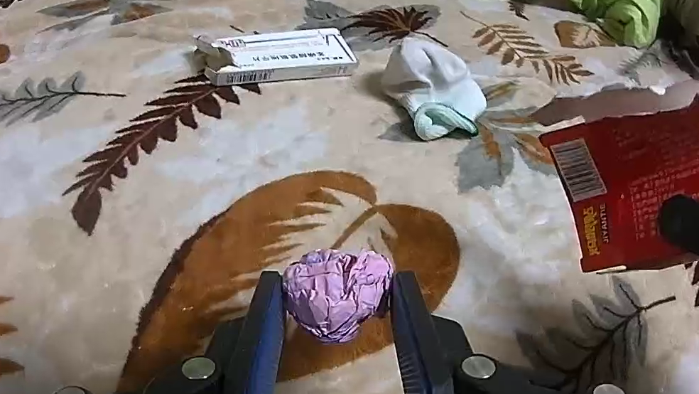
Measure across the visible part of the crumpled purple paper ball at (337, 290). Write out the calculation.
Real size ≈ 2.6 cm
Edges: (337, 344), (338, 250)
Size in the image = √((338 - 337)² + (344 - 250)²) = 94 px
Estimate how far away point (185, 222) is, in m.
0.203
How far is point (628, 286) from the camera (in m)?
0.213
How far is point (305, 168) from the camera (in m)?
0.251
